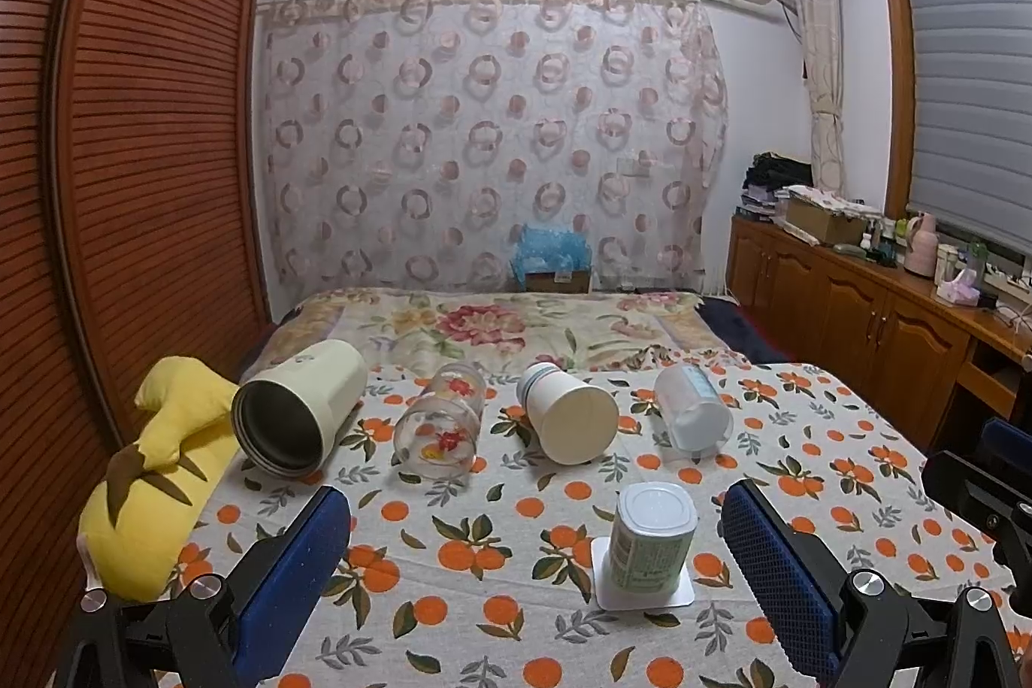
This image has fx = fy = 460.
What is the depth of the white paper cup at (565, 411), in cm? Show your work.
Physical size ≈ 6.5 cm
Endpoints: (545, 454), (581, 381)
Size in pixels = √((581 - 545)² + (454 - 381)²) = 81 px
Distance from the camera = focal length × physical size / size in pixels = 460 × 6.5 / 81 = 36.9 cm
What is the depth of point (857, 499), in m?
0.32
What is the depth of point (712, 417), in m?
0.37
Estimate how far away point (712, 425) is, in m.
0.38
